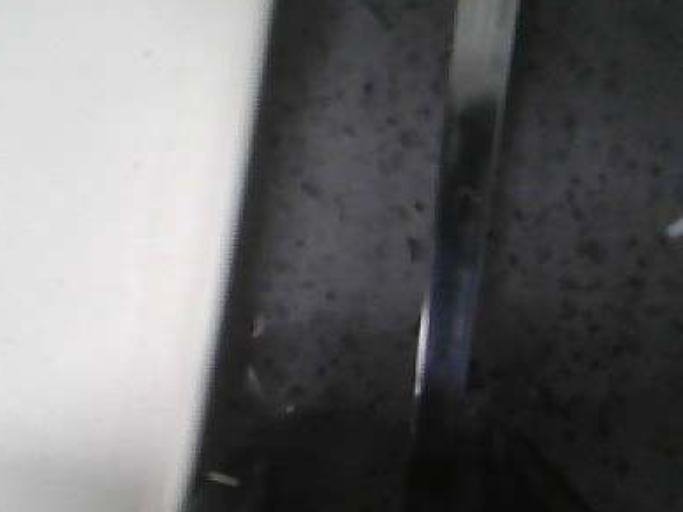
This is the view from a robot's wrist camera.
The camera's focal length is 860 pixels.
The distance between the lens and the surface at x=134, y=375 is 0.126 metres.
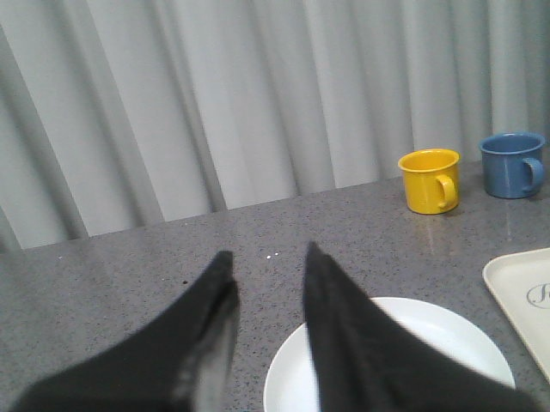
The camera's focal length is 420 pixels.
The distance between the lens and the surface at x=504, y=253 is 0.456 metres.
